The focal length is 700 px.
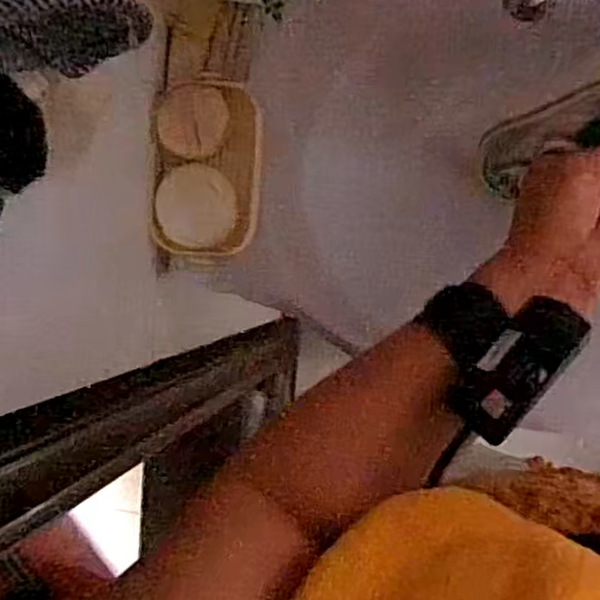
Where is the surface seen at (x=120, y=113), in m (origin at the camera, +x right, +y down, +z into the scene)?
(-0.125, -0.130, 0.488)

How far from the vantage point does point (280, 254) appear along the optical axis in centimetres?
54.8

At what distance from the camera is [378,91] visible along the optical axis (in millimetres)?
554

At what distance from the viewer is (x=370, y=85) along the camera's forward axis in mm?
552

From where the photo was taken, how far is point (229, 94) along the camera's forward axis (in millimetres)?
537

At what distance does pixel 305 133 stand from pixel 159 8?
0.461 feet

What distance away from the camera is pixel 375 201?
0.568 m

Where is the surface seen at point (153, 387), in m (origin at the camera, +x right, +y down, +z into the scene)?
(-0.124, 0.074, 0.589)

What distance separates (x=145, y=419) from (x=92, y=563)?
132 millimetres

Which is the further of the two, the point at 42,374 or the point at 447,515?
the point at 42,374

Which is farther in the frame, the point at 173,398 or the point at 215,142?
the point at 173,398

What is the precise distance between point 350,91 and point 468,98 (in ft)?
0.310

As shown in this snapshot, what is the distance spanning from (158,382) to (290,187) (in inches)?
7.91

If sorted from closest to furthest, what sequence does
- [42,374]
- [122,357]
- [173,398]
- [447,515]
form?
[447,515], [42,374], [122,357], [173,398]

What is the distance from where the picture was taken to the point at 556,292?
0.370 metres

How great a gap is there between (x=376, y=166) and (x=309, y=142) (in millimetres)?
58

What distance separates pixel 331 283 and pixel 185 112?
17.3 centimetres

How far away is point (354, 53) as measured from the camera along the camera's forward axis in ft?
1.785

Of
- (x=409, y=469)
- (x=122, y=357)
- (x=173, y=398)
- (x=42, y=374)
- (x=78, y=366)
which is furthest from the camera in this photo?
(x=173, y=398)

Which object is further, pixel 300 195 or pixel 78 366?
pixel 300 195

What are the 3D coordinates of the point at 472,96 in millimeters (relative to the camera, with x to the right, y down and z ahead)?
(135, -159, 560)

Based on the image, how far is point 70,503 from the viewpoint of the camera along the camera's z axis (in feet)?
1.567

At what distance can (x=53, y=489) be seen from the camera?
1.490 feet
